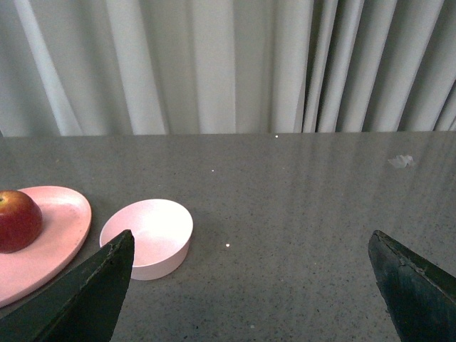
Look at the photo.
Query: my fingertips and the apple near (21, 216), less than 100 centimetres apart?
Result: Yes
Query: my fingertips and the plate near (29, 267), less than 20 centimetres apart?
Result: No
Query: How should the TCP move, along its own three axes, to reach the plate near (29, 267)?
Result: Left: 27.1 centimetres, down: 22.2 centimetres, forward: 18.2 centimetres
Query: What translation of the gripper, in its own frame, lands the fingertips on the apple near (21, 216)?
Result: Left: 29.5 centimetres, down: 17.6 centimetres, forward: 23.0 centimetres
